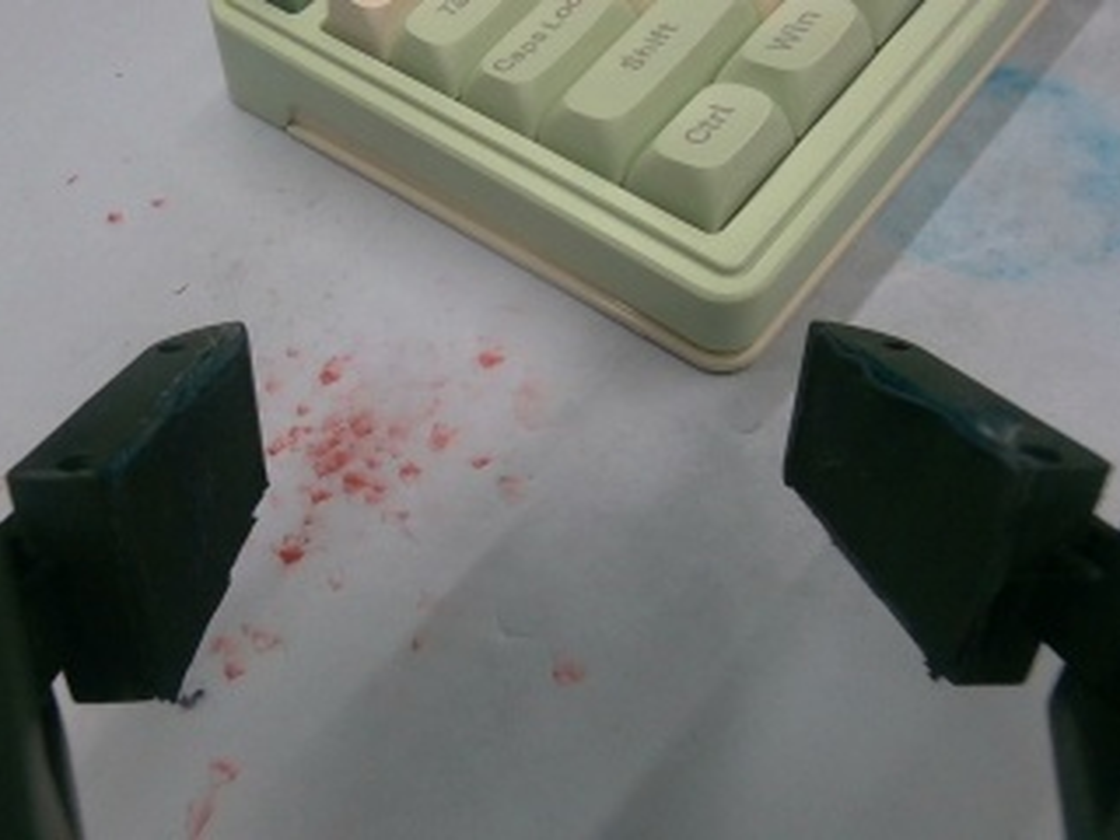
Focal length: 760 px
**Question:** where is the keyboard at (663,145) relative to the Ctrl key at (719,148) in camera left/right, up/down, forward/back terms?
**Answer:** 0.8 cm to the left, then 0.2 cm up, then 0.3 cm forward

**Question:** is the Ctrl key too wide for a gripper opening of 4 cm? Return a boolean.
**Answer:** false

